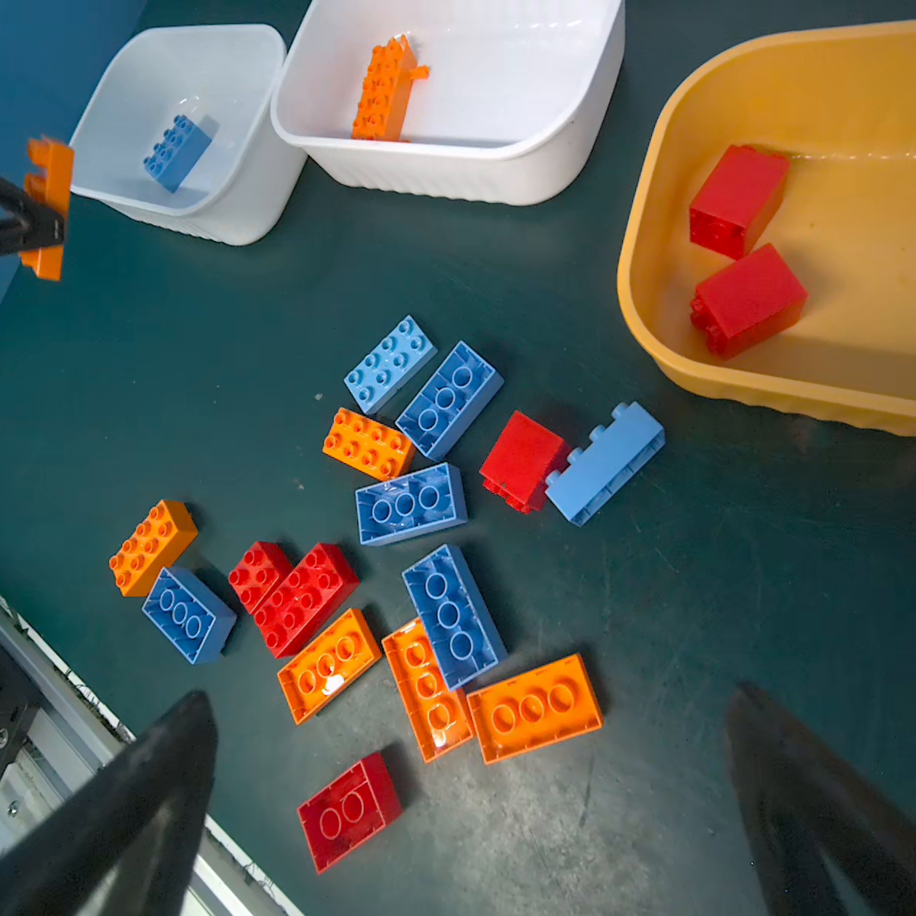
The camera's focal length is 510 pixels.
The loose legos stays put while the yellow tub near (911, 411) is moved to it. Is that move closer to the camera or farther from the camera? farther
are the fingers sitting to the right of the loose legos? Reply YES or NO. YES
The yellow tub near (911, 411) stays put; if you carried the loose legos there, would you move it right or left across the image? right
